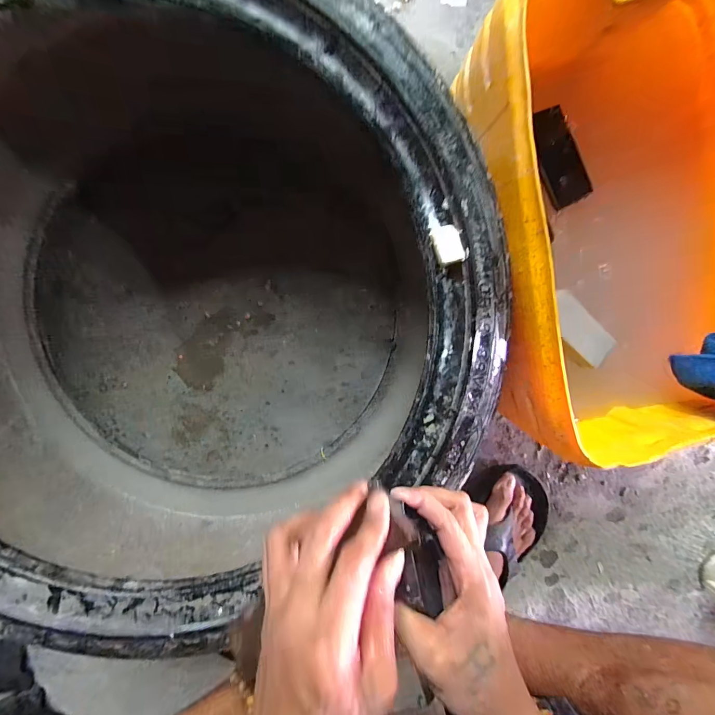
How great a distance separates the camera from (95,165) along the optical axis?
42.8 cm

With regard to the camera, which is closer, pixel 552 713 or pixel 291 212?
pixel 552 713

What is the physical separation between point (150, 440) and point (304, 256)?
34.0 centimetres

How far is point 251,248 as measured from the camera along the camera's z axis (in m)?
0.48

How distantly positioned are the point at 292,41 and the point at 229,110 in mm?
202

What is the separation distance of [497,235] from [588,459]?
7.75 inches

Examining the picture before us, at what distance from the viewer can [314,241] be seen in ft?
1.55

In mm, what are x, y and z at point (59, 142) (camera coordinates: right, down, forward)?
(-340, -246, 410)

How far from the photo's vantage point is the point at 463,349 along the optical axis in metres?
0.28

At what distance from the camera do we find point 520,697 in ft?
0.79

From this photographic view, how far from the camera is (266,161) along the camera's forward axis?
1.437ft

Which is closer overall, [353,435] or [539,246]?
[539,246]

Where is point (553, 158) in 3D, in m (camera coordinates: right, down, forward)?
(0.192, -0.194, 0.341)

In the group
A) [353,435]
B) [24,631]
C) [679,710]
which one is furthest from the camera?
[353,435]

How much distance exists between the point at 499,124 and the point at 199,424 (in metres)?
0.50

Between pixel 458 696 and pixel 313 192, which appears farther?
pixel 313 192

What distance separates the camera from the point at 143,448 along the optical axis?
516 mm

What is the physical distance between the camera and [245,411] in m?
0.52

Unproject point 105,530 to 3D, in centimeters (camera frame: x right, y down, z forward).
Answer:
(-30.9, 21.2, 44.9)

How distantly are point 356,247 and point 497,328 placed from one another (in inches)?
9.96

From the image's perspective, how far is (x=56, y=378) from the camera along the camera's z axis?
47.5 centimetres

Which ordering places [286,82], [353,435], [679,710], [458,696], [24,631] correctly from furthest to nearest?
[353,435], [286,82], [24,631], [679,710], [458,696]

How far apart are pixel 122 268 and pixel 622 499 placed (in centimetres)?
80.0
